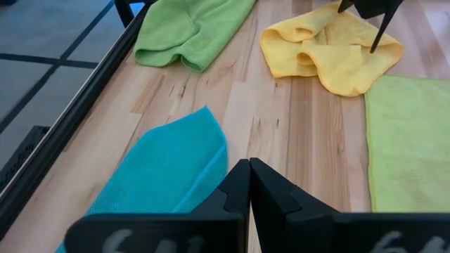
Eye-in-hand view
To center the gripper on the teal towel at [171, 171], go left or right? Left.
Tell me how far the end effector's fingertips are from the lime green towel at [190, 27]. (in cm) 43.5 cm.
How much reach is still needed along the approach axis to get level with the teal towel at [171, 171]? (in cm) 16.5 cm.
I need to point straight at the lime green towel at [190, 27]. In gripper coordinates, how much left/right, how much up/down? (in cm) Left 8.8 cm and up 9.2 cm.
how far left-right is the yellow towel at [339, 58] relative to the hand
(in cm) Right 17.4 cm.
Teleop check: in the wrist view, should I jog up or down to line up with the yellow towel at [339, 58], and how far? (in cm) Up 3.7 cm.
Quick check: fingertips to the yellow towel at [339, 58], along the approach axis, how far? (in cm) 29.4 cm.
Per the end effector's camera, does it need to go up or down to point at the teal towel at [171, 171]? Down.
